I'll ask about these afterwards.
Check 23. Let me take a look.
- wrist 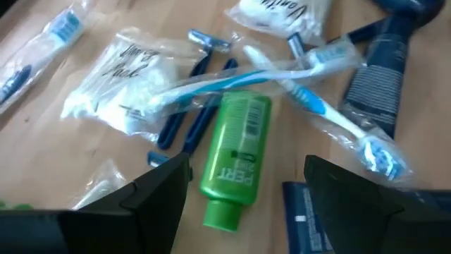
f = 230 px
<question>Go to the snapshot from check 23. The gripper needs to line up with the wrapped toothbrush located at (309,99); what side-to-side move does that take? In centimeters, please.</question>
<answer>5.6 centimeters to the right</answer>
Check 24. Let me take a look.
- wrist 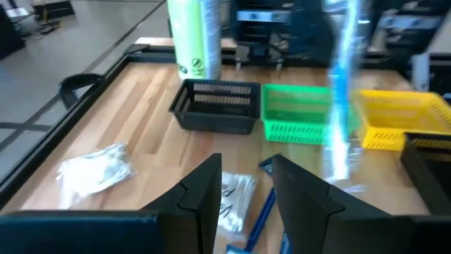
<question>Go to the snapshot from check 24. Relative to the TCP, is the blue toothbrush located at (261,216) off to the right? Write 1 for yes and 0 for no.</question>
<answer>1</answer>
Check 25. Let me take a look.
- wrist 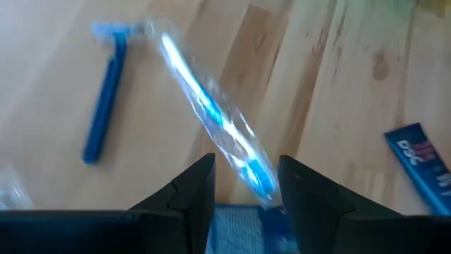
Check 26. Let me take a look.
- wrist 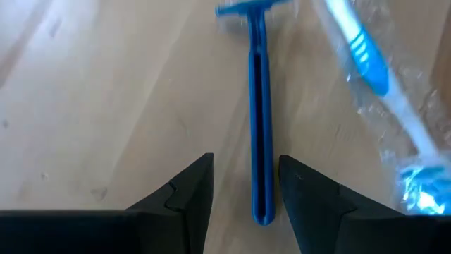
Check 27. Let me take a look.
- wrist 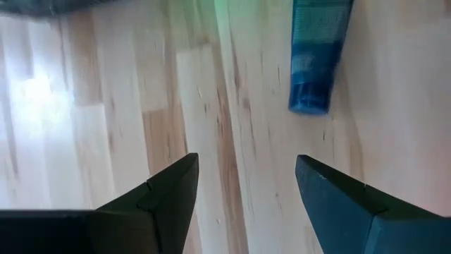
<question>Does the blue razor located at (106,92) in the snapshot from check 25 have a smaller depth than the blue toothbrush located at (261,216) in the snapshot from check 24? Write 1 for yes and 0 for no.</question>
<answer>1</answer>
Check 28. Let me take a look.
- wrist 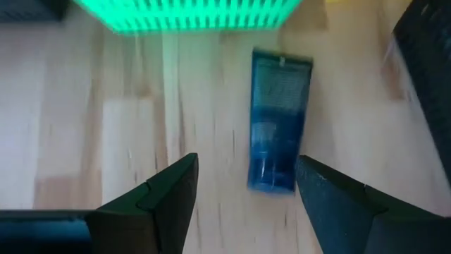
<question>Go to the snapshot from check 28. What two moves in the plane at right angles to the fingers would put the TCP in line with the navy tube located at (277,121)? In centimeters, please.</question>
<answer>2.1 centimeters to the right, then 1.3 centimeters up</answer>
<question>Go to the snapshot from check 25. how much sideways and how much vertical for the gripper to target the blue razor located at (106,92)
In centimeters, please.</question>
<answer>10.8 centimeters to the left, then 2.1 centimeters up</answer>
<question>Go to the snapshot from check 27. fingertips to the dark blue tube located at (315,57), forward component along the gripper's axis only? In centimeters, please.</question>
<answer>6.8 centimeters</answer>
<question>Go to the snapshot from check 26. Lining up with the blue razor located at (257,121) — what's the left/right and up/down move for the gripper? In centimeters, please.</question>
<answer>0.5 centimeters to the right, then 2.0 centimeters up</answer>
